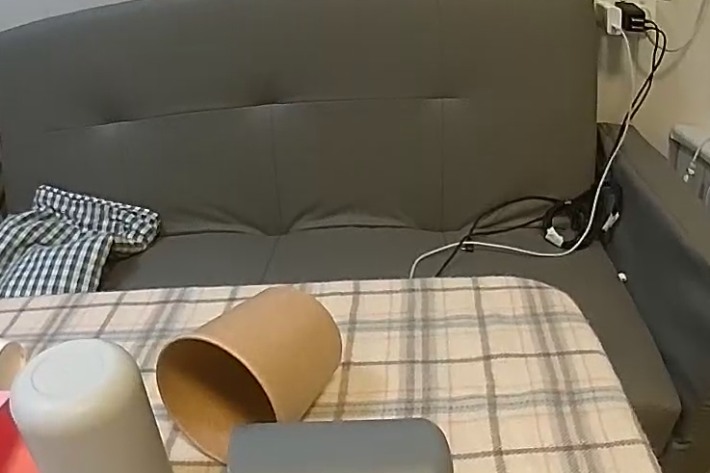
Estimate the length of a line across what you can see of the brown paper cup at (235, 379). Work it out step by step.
Actual size ≈ 11.5 cm
Edge pixels: (171, 414), (336, 326)
Size in the image = √((336 − 171)² + (414 − 326)²) = 187 px
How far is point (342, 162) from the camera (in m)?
0.994
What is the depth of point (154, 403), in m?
0.401
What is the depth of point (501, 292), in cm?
47.4
